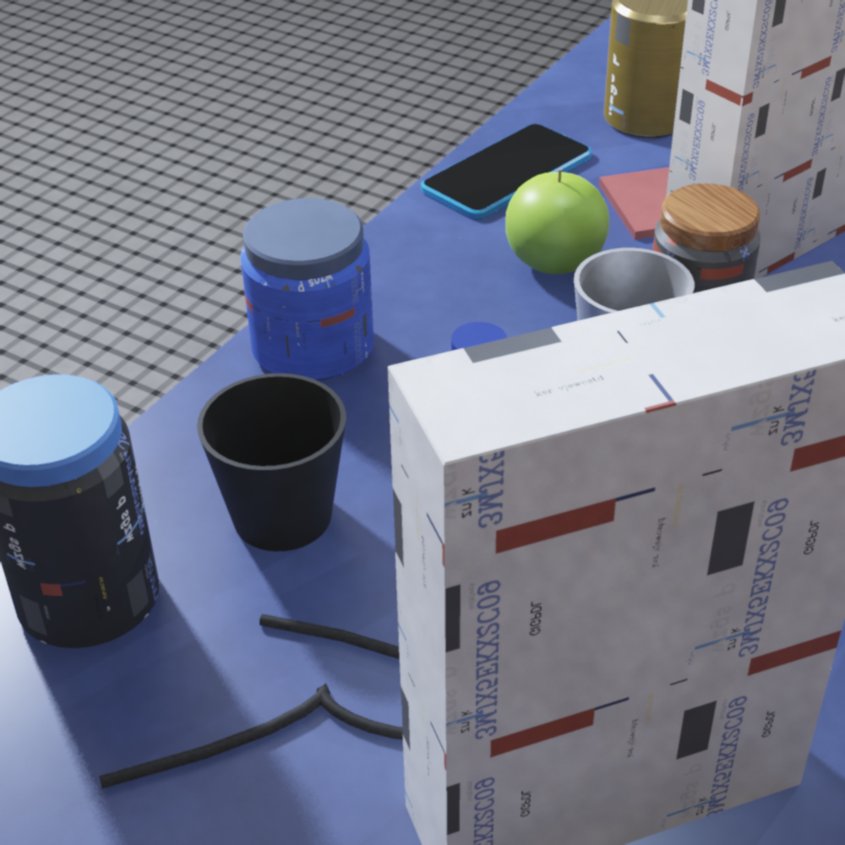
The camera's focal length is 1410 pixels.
> Between the can at (644, 66) and the box at (620, 564), which is nearer the lens? Tell me briefly.
Closer: the box
> Compared to the spot at pixel (381, 700), how much farther from the lens is the spot at pixel (587, 172)? Tell me briefly.
I'd say 408 mm.
> In this picture, how far from the camera is the jar at (308, 288)? Tell me briefly.
It's 903 mm away.
> Compared with the spot at pixel (70, 623), is the spot at pixel (619, 379) closer to the camera? (yes/no)
yes
> What is the depth value of the spot at pixel (790, 237)? Tell me briefly.
The camera is 1039 mm from the spot at pixel (790, 237).
> I need to know which is nearer the camera, the spot at pixel (275, 105) or the spot at pixel (727, 219). Tell me briefly.
The spot at pixel (727, 219) is nearer the lens.
